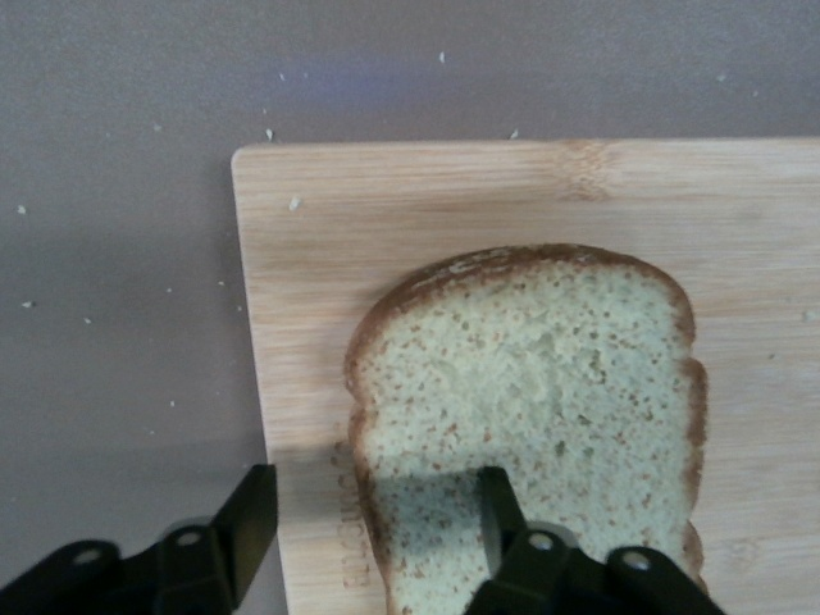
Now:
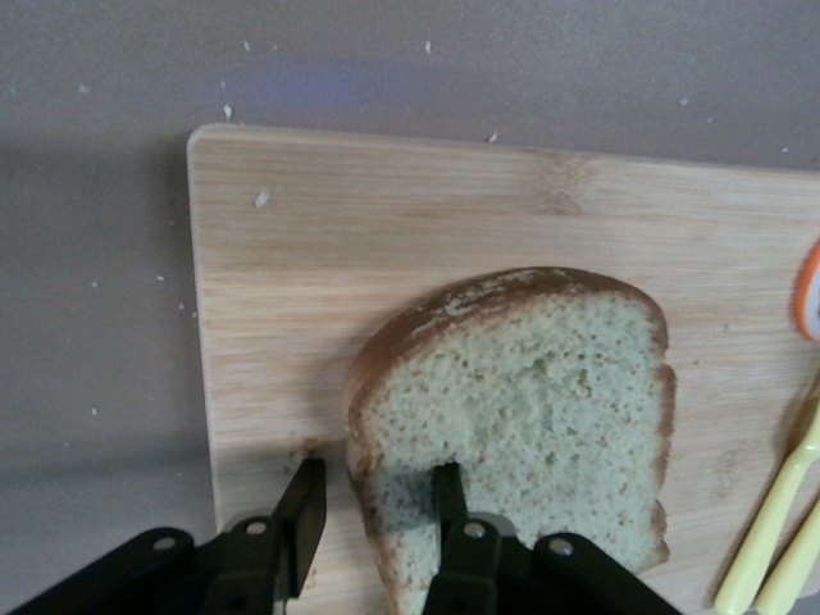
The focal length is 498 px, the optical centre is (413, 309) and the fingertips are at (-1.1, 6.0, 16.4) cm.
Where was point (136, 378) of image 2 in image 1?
[205, 374]
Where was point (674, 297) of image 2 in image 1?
[731, 283]
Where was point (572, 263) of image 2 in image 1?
[599, 245]
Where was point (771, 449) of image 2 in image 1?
out of view
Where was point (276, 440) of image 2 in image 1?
[322, 430]
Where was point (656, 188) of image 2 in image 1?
[692, 167]
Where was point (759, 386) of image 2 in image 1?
out of view
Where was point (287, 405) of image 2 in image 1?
[330, 396]
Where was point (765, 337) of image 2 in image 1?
out of view
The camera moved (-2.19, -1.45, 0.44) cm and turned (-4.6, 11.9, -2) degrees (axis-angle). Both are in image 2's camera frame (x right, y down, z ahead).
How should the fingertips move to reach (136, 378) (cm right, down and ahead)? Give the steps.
Same point in image 1: (205, 374)
Lens distortion: small
Without the rotation = (205, 374) rotated by (4.6, -11.9, 2) degrees = (70, 329)
Shift in x = 70 - 136 = -66 px
Pixels from centre = 70 - 413 = -343 px
Depth = (focal length · move right - pixels from centre · move ahead) / shift = (498 · (-2.19) - (-343) · 0.44) / (-66) = (-1090.62 - (-150.92)) / (-66) = -939.7 / (-66) = 14.2 cm
Right of the camera = (x - centre x) · depth / focal length = (136 - 413) · 14.2 / 498 = -7.9 cm
Down from the camera = (y - centre y) · depth / focal length = (378 - 309) · 14.2 / 498 = 2.0 cm
Offset = (right, down, depth) - fingertips = (-7.9, 2.0, 14.2) - (-1.1, 6.0, 16.4) = (-6.8, -4.0, -2.2) cm
Would the fingertips close on that exact spot? no
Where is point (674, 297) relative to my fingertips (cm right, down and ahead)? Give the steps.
Same point in image 1: (731, 283)
Lens distortion: small
Without the rotation = (731, 283) rotated by (4.6, -11.9, 2) degrees = (603, 256)
Shift in x = 603 - 674 = -71 px
Pixels from centre = 603 - 413 = 190 px
Depth = (focal length · move right - pixels from centre · move ahead) / shift = (498 · (-2.19) - 190 · 0.44) / (-71) = (-1090.62 - 83.6) / (-71) = -1174.22 / (-71) = 16.5 cm
Right of the camera = (x - centre x) · depth / focal length = (674 - 413) · 16.5 / 498 = 8.6 cm
Down from the camera = (y - centre y) · depth / focal length = (297 - 309) · 16.5 / 498 = -0.4 cm
Offset = (right, down, depth) - fingertips = (8.6, -0.4, 16.5) - (-1.1, 6.0, 16.4) = (9.7, -6.4, 0.1) cm
Would the fingertips close on that exact spot? no
